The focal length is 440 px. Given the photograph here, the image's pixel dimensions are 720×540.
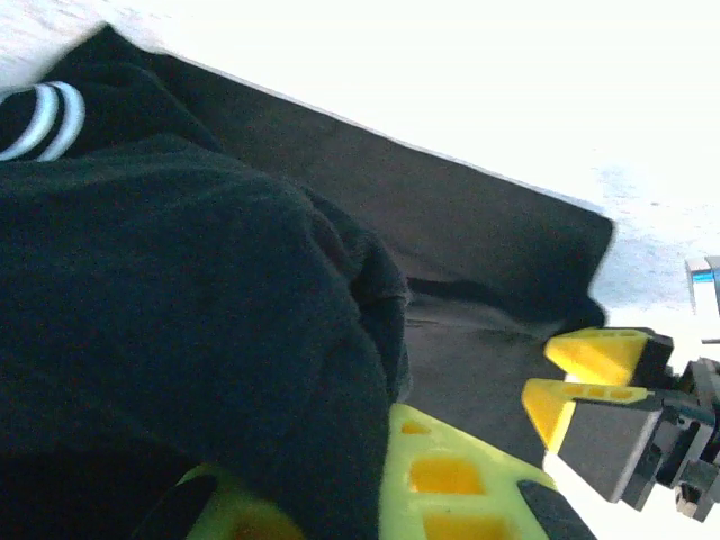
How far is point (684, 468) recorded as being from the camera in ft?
0.70

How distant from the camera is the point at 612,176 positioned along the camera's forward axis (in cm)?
36.7

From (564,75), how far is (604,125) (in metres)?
0.06

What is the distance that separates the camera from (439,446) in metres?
0.07

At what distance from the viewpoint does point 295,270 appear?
0.07 meters

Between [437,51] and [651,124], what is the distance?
0.23 m

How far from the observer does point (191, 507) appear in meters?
0.06

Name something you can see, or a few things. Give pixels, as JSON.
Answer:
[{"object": "dark cloth", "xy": [204, 282]}]

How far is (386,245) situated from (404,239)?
0.047 ft

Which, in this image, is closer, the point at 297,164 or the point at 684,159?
the point at 297,164

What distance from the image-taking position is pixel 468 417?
32.4 centimetres

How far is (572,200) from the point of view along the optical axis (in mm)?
349

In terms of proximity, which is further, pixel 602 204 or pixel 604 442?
pixel 602 204

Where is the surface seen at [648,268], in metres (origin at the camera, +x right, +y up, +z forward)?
(0.258, 0.001, 0.388)

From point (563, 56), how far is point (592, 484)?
0.999 feet

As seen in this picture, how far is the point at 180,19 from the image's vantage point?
235 millimetres

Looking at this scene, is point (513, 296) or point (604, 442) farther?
point (513, 296)

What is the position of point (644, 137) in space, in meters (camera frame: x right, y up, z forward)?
(0.250, 0.116, 0.381)
